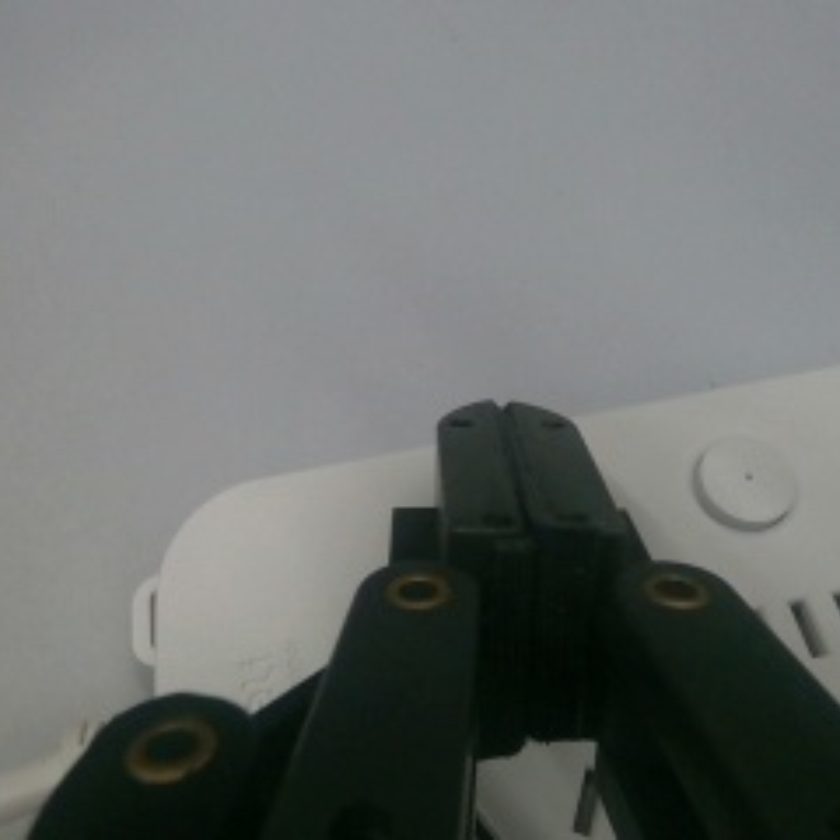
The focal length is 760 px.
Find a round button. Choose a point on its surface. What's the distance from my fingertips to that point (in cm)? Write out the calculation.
Where the fingertips would meet: at (475, 464), depth ≈ 11.2 cm
Round button: at (740, 477), depth ≈ 11.7 cm
Ahead = object depth − fingertip depth = 11.7 − 11.2 = 0.5 cm
Right of the fingertips ≈ 4.1 cm
Down from the fingertips ≈ 0.2 cm
Distance = √(ahead² + right² + down²) = √(0.5² + 4.1² + 0.2²) = 4.1 cm
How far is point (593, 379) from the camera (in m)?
0.167
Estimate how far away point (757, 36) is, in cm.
22.4
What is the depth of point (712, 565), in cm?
11.3
